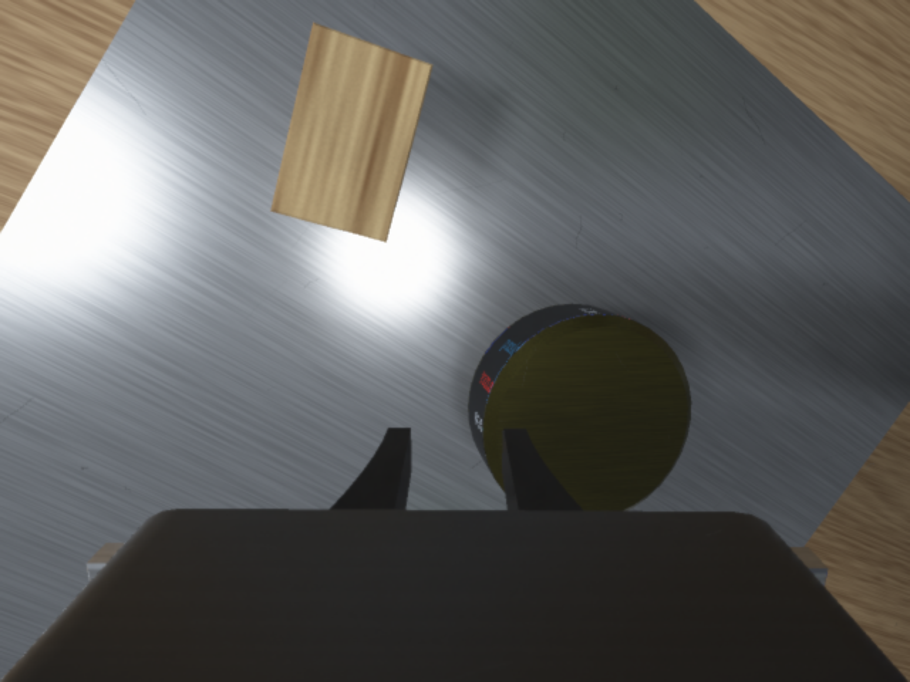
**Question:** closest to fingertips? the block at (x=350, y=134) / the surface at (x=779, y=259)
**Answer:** the block at (x=350, y=134)

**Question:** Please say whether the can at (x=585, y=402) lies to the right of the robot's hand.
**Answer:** yes

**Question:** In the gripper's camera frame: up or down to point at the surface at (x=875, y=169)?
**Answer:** up

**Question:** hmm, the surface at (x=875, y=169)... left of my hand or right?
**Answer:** right

